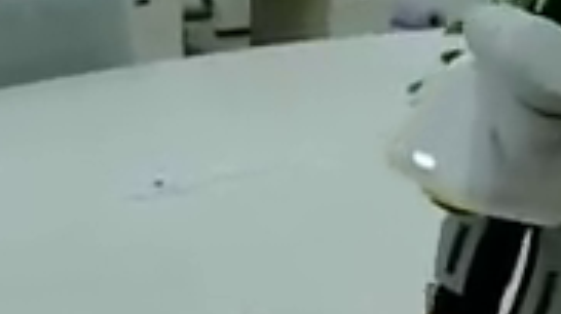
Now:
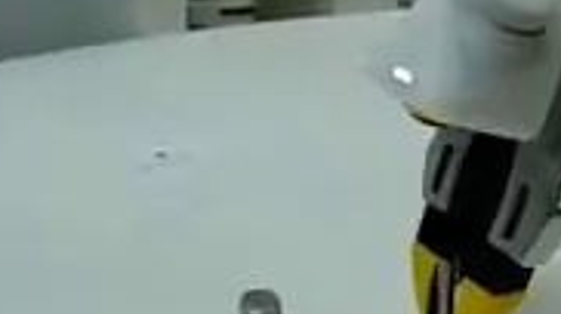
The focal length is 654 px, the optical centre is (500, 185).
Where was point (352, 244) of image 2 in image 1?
[344, 271]
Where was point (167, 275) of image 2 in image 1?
[166, 303]
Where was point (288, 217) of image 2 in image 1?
[282, 244]
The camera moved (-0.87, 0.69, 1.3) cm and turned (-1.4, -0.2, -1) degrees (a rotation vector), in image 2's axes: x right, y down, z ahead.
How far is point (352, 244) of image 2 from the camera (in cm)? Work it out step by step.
In image 1: (344, 271)
Lens distortion: small
With the camera's turn undone = (344, 271) rotated by (1.4, 0.2, 1) degrees = (346, 252)
Shift in y = 252 − 244 = 8 px, too small to triangulate
Depth by eye ≈ 44.9 cm
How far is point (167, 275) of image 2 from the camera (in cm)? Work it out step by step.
In image 1: (166, 303)
Lens distortion: too large to triangulate
Depth by eye ≈ 37.8 cm
